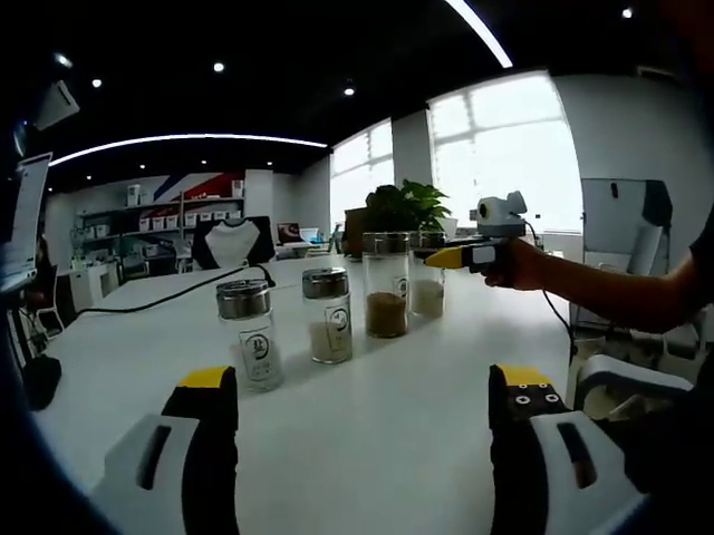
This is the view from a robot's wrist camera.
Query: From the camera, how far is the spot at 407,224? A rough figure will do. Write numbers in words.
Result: Thirty-eight inches
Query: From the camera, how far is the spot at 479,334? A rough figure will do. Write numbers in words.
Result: Ten inches
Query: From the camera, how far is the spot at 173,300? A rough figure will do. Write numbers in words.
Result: Sixteen inches
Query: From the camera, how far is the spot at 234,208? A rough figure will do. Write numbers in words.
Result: One hundred seventy inches
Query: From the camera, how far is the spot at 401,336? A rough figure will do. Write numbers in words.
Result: Eleven inches
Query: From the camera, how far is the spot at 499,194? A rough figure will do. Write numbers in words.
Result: Eighty-one inches
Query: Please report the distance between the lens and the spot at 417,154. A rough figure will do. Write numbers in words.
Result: One hundred six inches
